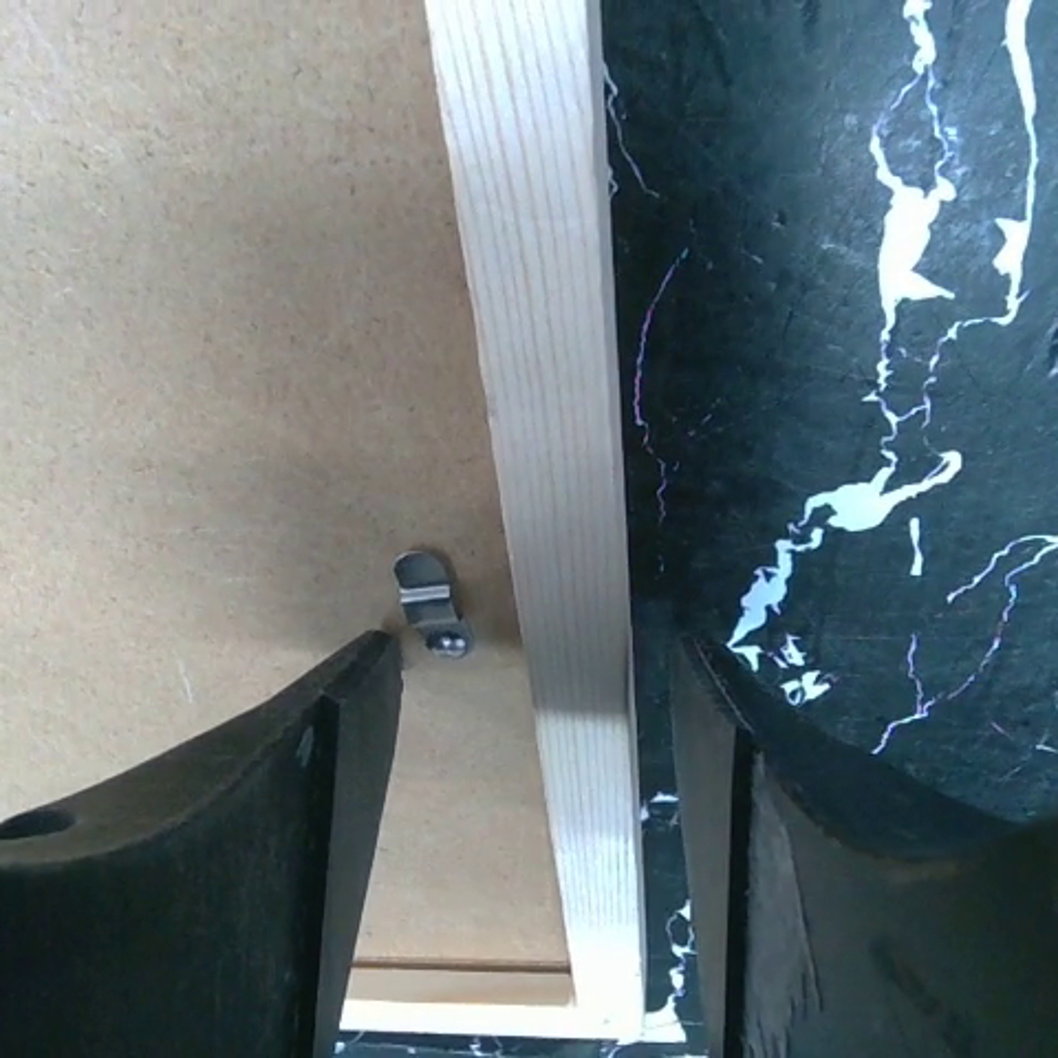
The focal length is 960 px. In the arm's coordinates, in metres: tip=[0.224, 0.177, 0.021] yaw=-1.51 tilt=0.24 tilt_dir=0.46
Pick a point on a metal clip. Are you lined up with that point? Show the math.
Metal clip: pixel (424, 589)
Going straight down, the gripper lands at: (528, 651)
Gap right in the image ≈ -0.016 m
Gap up in the image ≈ 0.011 m
Image right, in the arm's axes = (cos(yaw), sin(yaw)) = (cos(-1.51), sin(-1.51)) = (0.061, -0.998)
Image up, in the arm's axes = (-sin(yaw), cos(yaw)) = (0.998, 0.061)
Move = gap right · image right + gap up · image up = -0.016 · (0.061, -0.998) + 0.011 · (0.998, 0.061) = (0.010, 0.017) m
Target = tip + move = (0.224, 0.177) + (0.010, 0.017) = (0.234, 0.194) m
Distance to move = √(0.010² + 0.017²) = 0.01972 m
Lined up (within 0.02 m)? 0.01972 < 0.02, so yes
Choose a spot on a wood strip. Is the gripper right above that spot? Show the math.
Wood strip: pixel (516, 49)
Going straight down, the gripper lands at: (528, 651)
Gap right in the image ≈ 0.001 m
Gap up in the image ≈ 0.086 m
Image right, in the arm's axes = (cos(yaw), sin(yaw)) = (cos(-1.51), sin(-1.51)) = (0.061, -0.998)
Image up, in the arm's axes = (-sin(yaw), cos(yaw)) = (0.998, 0.061)
Move = gap right · image right + gap up · image up = 0.001 · (0.061, -0.998) + 0.086 · (0.998, 0.061) = (0.086, 0.004) m
Target = tip + move = (0.224, 0.177) + (0.086, 0.004) = (0.310, 0.181) m
Distance to move = √(0.086² + 0.004²) = 0.086 m
Lined up (within 0.02 m)? 0.086 ≥ 0.02, so no
